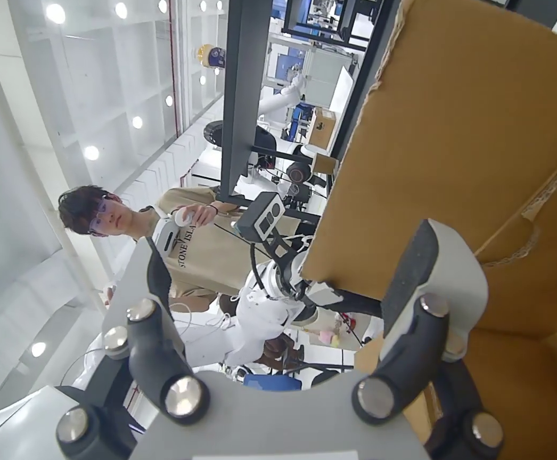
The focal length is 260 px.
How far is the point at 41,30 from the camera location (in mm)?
2401

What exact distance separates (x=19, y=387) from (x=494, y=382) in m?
4.42

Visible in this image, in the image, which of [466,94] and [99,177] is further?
[99,177]

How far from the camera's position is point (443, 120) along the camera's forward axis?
0.450ft

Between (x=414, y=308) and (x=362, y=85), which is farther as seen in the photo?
(x=362, y=85)

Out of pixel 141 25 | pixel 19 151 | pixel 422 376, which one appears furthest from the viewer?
pixel 141 25

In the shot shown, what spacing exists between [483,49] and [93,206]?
1.14 meters

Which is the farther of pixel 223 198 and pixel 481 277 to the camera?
pixel 223 198

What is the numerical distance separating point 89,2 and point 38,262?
10.599 feet

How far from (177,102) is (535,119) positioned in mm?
5614

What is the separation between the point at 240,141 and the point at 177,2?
4789 millimetres

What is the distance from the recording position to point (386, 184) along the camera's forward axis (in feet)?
0.57

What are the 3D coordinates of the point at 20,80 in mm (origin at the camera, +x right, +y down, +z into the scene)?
(-2442, -1390, 2255)

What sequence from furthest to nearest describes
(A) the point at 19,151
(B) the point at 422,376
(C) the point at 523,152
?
(A) the point at 19,151 → (C) the point at 523,152 → (B) the point at 422,376

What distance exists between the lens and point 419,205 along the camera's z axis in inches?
6.89

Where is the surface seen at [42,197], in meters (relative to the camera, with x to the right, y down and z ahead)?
(-2.722, -0.357, 2.973)

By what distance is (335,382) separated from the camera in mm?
65

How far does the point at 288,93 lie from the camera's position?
1326 mm

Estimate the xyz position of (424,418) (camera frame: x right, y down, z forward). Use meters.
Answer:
(0.114, 0.149, 0.200)

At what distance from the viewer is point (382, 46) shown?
1.851ft

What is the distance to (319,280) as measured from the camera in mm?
254

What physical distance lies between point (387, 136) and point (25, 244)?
4.21 m

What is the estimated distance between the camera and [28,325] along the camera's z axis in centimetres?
307.1
